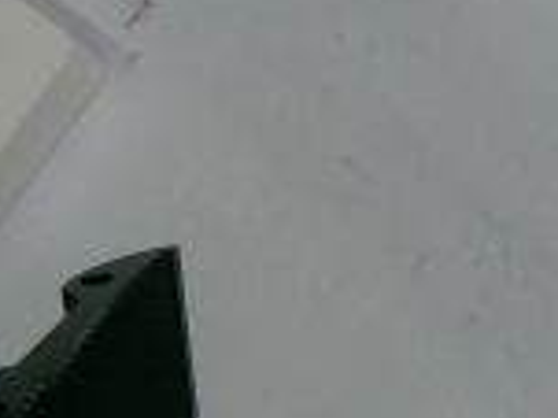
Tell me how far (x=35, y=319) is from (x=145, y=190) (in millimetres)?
58

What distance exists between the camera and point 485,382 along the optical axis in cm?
27.3

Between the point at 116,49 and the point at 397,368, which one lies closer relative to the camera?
the point at 397,368

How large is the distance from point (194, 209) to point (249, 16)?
0.072 m

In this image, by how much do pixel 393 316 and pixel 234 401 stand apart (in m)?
0.062

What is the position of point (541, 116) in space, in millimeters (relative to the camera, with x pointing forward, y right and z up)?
(281, 95, 34)

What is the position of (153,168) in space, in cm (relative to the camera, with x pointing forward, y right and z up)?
(29.6, -4.3, 1.4)

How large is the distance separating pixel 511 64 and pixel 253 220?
10.8 centimetres

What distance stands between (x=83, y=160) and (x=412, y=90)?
4.66 inches

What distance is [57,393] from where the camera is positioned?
0.244 feet

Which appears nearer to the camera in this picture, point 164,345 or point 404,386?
point 164,345

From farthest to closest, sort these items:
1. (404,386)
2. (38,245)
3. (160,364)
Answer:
(38,245)
(404,386)
(160,364)

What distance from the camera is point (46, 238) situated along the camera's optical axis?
0.298m

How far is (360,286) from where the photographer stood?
0.282 metres

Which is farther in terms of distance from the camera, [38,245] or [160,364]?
[38,245]

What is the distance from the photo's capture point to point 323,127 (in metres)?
0.290

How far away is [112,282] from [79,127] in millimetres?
218

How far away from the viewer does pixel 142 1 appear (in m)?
0.303

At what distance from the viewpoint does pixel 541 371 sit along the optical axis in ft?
0.888

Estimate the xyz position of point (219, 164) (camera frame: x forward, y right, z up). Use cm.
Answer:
(29.3, -2.0, 1.5)

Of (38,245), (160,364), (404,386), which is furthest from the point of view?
(38,245)

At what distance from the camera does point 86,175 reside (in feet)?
0.979

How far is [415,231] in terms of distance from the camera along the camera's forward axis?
0.282 metres
